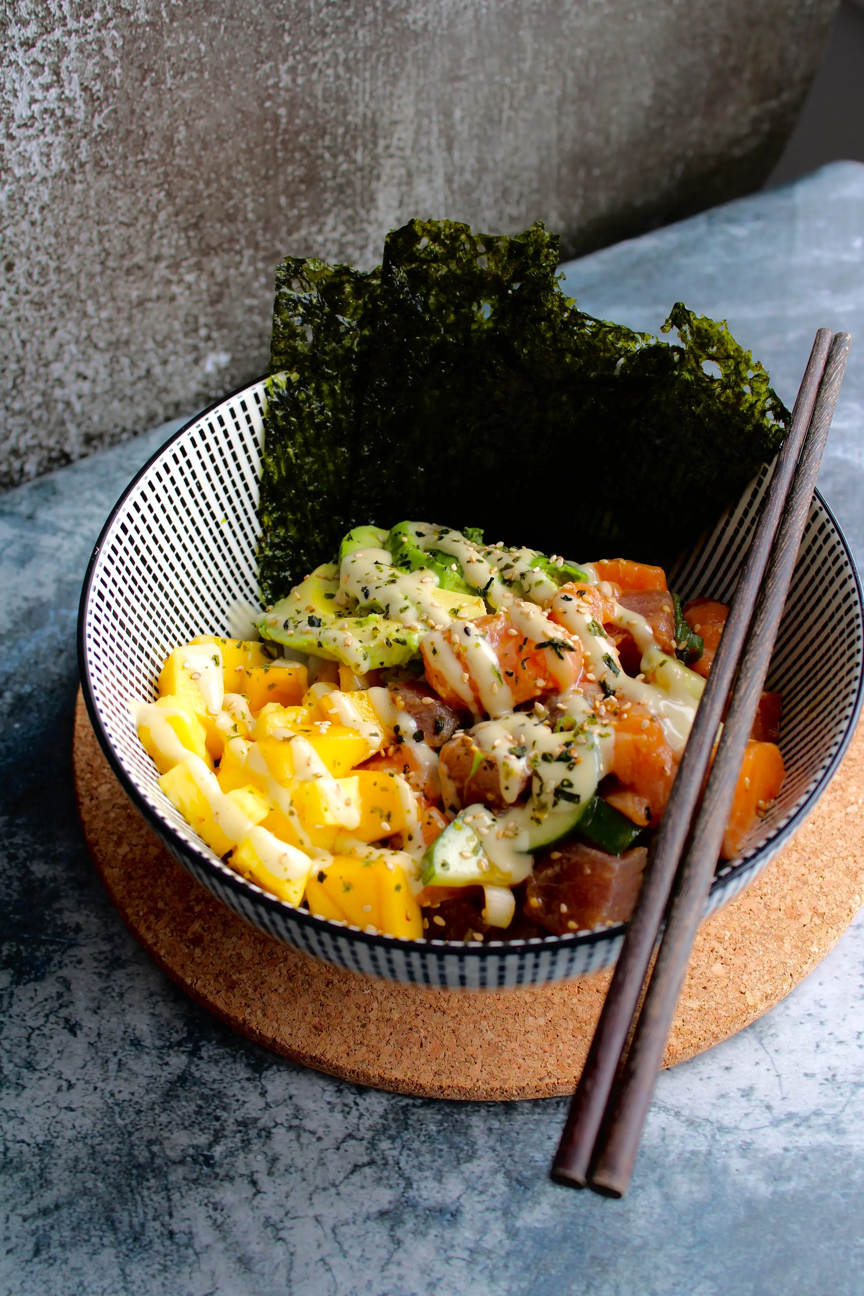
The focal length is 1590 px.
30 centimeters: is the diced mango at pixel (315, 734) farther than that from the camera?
yes
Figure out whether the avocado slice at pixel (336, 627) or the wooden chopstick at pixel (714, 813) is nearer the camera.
the wooden chopstick
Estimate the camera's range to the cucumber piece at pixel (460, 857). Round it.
roughly 39 centimeters
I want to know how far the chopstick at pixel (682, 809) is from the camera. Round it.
roughly 36 centimeters
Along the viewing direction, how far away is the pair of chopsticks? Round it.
roughly 36 centimeters
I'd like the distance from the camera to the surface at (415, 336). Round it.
roughly 49 centimeters
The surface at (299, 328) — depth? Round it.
roughly 49 centimeters
